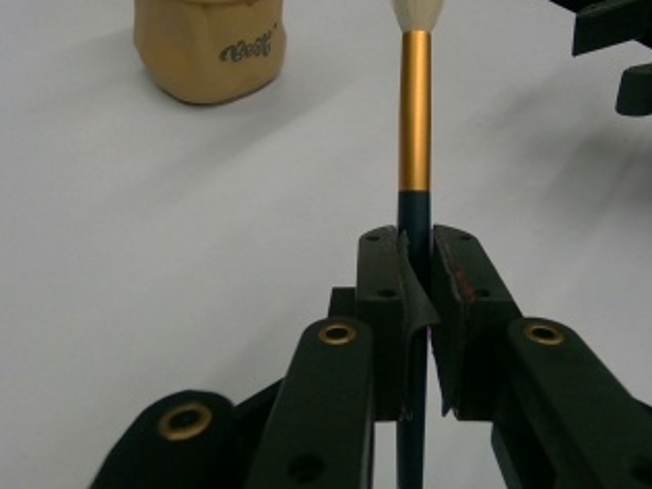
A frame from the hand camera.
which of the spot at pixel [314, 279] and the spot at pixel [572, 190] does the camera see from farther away spot at pixel [572, 190]
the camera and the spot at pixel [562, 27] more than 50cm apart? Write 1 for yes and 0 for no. 0
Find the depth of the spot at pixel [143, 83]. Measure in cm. 27.6
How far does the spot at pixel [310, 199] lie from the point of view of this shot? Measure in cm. 23.8
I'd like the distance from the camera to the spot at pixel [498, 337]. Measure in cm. 7.1
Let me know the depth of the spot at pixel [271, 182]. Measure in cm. 24.2
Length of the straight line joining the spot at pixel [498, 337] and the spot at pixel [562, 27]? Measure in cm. 42.9
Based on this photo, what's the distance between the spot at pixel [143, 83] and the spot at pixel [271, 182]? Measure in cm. 10.7
